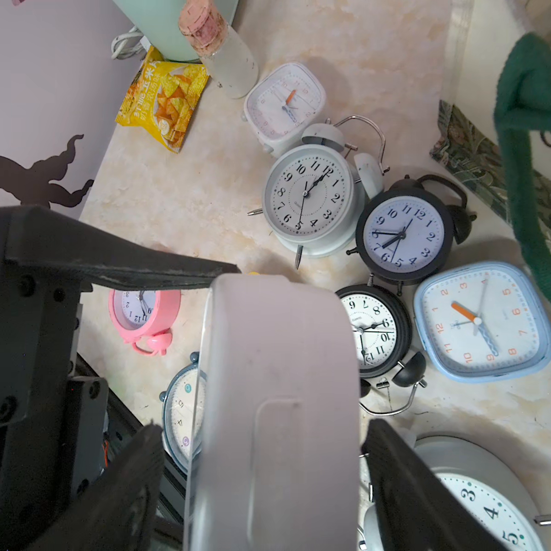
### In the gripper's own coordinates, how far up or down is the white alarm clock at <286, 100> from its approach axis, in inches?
Just 3.4in up.

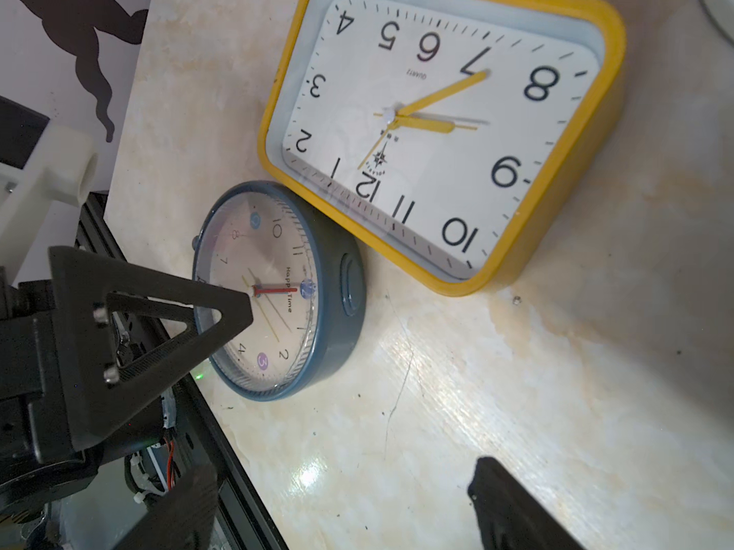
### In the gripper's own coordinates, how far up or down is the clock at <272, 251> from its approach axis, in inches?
Just 0.6in up.

